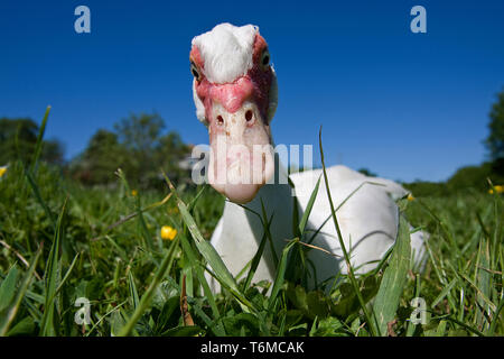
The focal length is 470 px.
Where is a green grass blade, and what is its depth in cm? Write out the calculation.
Pixel: (343, 246)
Edges: (320, 127), (372, 333)
Span in pixels = √((372 - 320)² + (333 - 127)²) = 212 px
Actual span ≈ 13.0 cm
Depth = focal length × actual span / span in pixels = 470 × 13.0 / 212 = 28.8 cm
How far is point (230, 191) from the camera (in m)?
0.326
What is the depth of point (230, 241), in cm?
41.8
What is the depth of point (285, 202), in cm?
40.8
